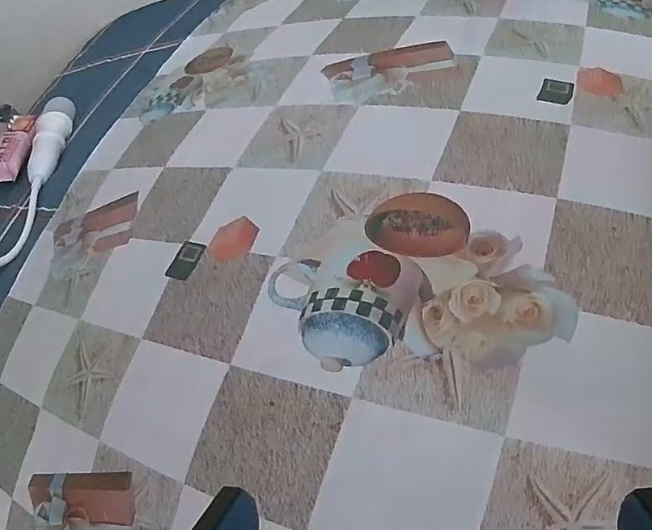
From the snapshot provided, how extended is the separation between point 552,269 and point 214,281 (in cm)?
17.6

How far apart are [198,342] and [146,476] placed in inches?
2.89

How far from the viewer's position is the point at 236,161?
327 mm

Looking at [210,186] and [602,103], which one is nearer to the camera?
[602,103]

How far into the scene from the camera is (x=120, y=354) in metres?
0.269

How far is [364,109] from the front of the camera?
31.5cm

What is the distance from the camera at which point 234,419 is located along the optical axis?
0.221 m

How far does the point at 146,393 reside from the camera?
0.248 metres

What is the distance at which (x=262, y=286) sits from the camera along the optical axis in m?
0.258

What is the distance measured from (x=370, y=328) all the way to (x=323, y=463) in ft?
0.210

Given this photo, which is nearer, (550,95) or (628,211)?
(628,211)

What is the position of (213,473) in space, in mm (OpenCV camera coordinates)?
(-55, 92, 210)

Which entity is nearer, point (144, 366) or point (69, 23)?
point (144, 366)

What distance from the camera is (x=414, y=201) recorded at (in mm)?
257

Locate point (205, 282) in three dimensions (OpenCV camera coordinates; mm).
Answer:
(-68, 8, 274)

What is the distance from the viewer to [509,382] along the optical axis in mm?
188

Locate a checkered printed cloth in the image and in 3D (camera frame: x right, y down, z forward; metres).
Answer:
[405,451], at (0.031, 0.074, 0.187)

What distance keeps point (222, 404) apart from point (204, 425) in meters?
0.013
